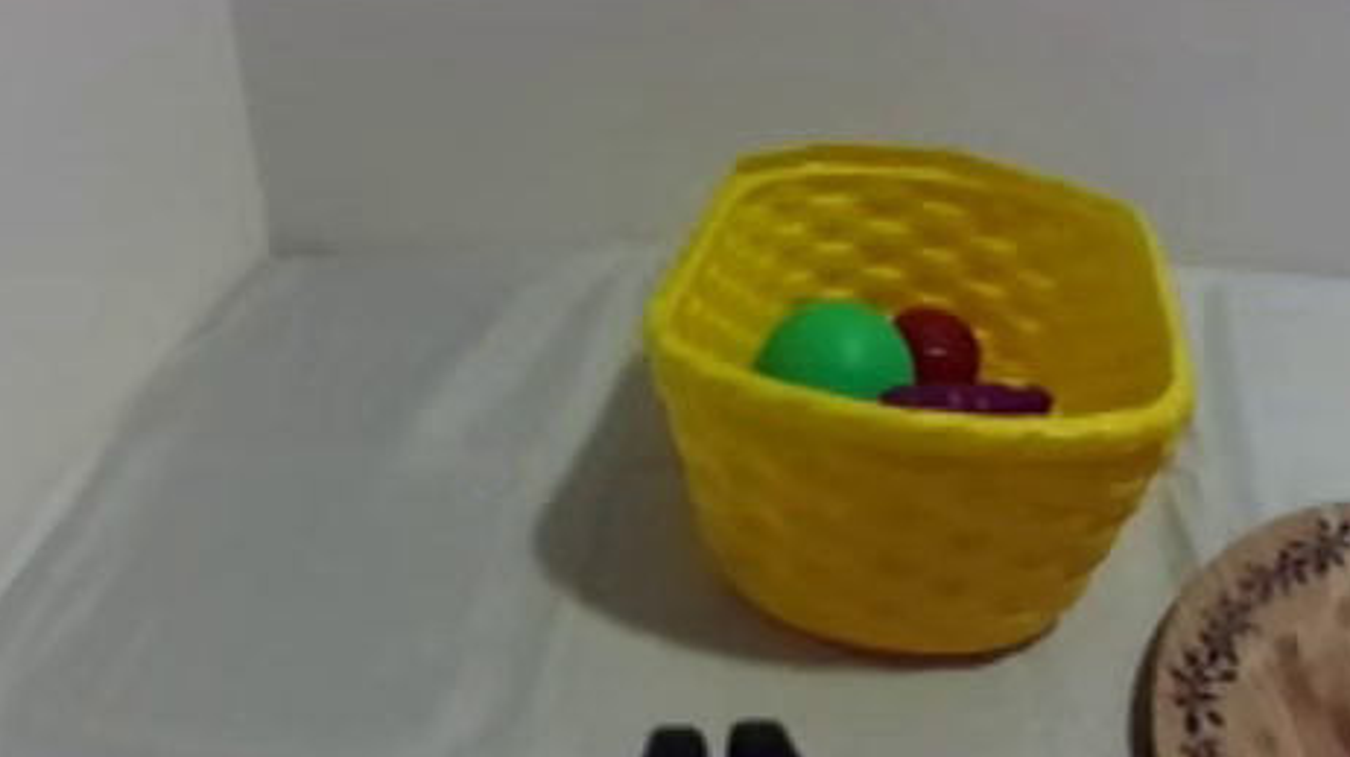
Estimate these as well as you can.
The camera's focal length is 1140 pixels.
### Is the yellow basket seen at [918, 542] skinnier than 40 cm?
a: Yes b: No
a

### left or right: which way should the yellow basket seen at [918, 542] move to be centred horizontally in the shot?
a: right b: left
b

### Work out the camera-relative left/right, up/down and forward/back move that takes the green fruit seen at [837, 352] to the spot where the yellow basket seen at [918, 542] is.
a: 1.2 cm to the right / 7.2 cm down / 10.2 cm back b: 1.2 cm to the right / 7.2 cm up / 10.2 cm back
a

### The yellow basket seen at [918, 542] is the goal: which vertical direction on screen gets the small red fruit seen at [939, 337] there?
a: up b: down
b

